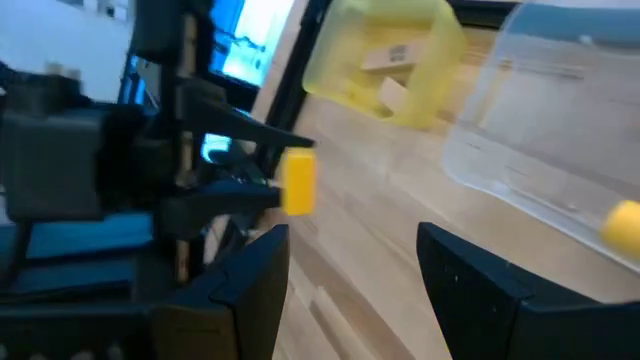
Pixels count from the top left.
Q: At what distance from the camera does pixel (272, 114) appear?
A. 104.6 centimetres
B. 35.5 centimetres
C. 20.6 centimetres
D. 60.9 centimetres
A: D
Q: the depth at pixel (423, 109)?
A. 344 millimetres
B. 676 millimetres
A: A
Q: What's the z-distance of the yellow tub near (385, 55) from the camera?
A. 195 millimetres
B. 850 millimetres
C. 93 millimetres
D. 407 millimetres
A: D
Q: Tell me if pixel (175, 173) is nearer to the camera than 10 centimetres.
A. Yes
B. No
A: B
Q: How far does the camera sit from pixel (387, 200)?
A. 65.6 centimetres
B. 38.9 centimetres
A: B
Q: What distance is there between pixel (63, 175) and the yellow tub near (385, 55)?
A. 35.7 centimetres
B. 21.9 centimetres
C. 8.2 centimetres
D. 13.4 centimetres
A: A
